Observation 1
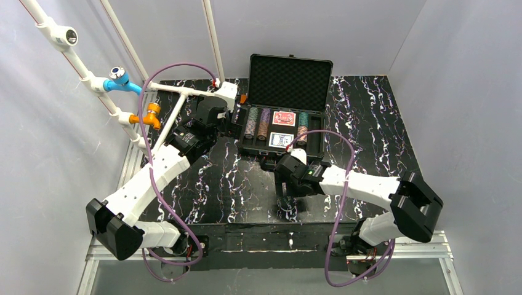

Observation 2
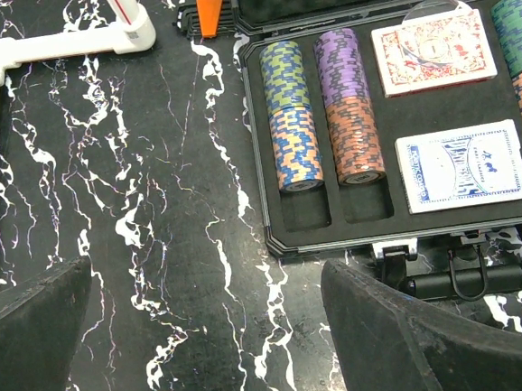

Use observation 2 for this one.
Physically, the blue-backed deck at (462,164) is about 9.2 centimeters in length.
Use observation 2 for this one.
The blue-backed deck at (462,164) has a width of 6.5 centimeters.
